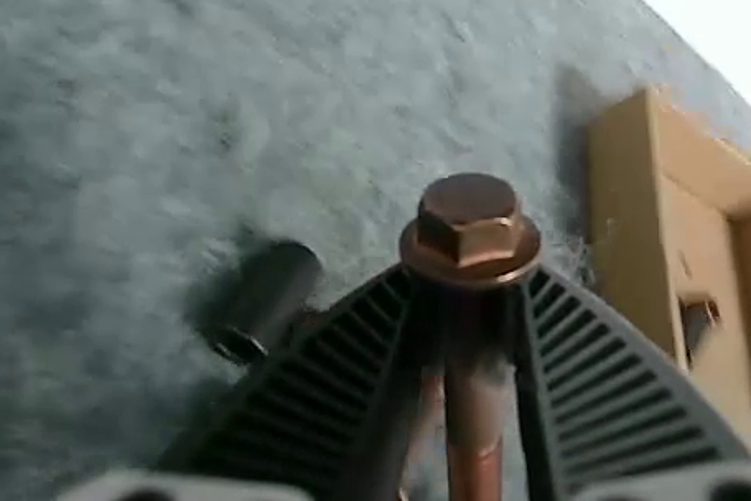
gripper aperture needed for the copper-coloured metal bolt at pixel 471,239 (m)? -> 0.019
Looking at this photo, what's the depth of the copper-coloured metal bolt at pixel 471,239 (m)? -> 0.107
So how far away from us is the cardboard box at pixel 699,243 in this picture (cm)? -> 42.5
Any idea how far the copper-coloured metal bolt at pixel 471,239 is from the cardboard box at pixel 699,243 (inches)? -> 13.6
